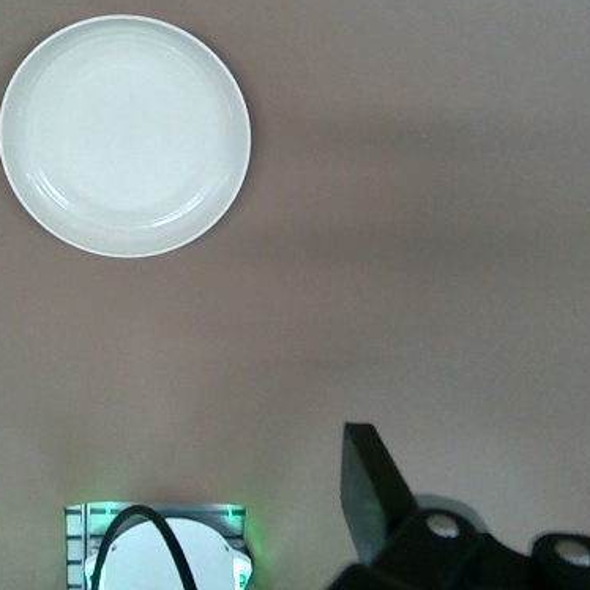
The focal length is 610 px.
Prompt: left or right to line up w/ the beige plate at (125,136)?
Response: left

Prompt: To aim the TCP right at the beige plate, is that up or down in the image?
Response: up

Prompt: how far ahead of the gripper tips is the beige plate along its axis
I need it in mm. Roughly is fine. Leave out the unit.
Response: 350

